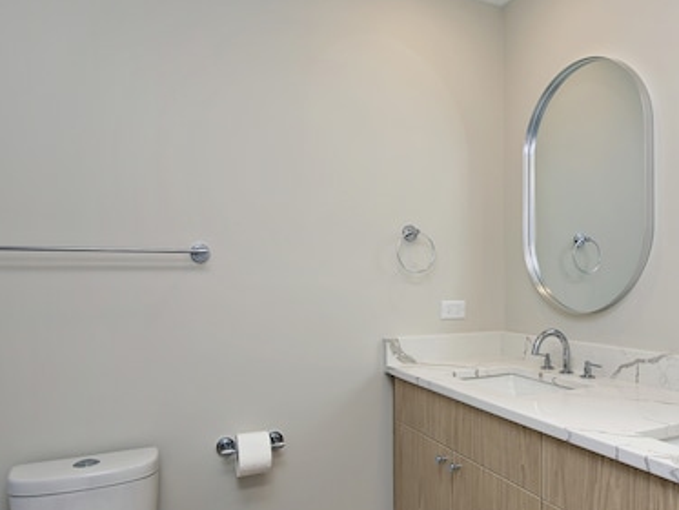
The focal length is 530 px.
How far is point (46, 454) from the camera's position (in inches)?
67.3

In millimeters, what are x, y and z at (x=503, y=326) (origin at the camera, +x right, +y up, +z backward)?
(742, -324, -2273)

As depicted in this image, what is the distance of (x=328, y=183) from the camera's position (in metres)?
2.04

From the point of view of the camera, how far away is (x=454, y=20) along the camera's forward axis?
7.46 feet

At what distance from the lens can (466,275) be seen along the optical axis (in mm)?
2229

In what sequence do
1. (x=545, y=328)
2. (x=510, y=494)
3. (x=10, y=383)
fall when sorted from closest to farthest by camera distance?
1. (x=510, y=494)
2. (x=10, y=383)
3. (x=545, y=328)

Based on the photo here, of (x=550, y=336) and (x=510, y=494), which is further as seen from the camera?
(x=550, y=336)

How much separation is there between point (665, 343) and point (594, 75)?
3.22 ft

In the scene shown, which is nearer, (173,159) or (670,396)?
(670,396)

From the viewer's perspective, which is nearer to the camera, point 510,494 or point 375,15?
point 510,494

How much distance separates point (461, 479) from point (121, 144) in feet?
5.03

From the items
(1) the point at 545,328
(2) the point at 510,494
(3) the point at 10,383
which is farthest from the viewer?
(1) the point at 545,328

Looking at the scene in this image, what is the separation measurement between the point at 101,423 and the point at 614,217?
184cm

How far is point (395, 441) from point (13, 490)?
1233 millimetres

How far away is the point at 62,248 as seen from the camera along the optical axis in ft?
5.78

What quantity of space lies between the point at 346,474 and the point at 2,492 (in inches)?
43.1

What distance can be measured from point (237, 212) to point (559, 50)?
138 cm

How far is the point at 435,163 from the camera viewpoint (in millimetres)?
2209

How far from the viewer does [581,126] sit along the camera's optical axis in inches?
74.8

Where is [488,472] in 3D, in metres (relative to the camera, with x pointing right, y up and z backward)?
(0.43, -0.63, -1.44)

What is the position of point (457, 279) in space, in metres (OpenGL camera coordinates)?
(0.52, -0.11, -2.21)

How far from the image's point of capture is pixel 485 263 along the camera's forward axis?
7.43ft

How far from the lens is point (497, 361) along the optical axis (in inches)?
83.5
